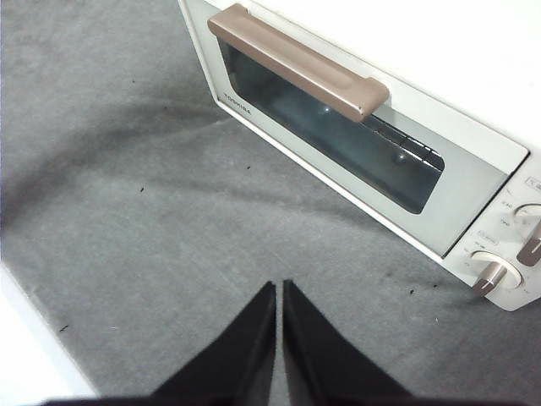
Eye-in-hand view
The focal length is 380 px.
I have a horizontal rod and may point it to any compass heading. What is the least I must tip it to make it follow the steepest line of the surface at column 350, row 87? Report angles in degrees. 6
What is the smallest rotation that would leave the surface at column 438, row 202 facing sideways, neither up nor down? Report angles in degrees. 2
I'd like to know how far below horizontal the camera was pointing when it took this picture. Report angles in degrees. 61
